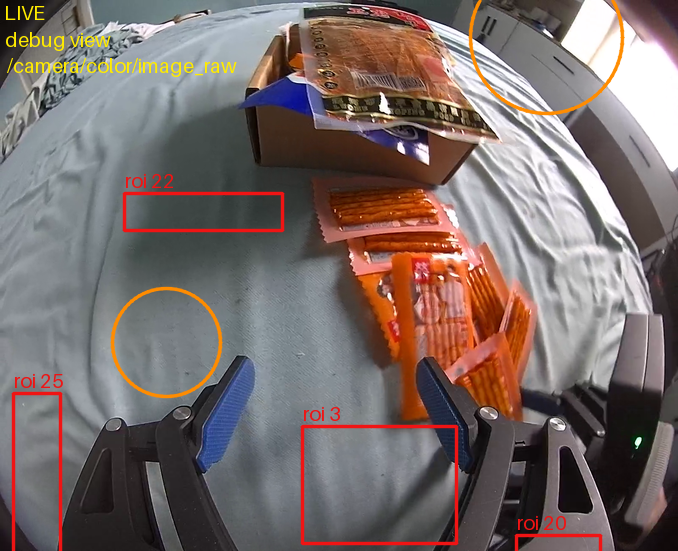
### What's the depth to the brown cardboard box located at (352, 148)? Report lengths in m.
~0.184 m

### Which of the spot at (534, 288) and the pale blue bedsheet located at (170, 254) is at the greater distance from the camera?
the spot at (534, 288)

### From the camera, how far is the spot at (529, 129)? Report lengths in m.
~0.304 m

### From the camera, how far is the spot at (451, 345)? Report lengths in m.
~0.166 m

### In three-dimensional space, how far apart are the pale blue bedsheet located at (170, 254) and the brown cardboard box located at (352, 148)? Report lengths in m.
~0.162 m

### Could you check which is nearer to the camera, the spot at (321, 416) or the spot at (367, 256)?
the spot at (321, 416)

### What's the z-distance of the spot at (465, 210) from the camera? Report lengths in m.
~0.218 m

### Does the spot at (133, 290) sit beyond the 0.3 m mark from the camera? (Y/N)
N

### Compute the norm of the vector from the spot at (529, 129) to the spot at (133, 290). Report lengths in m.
~0.596 m

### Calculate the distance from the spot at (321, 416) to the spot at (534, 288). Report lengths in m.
~0.226 m

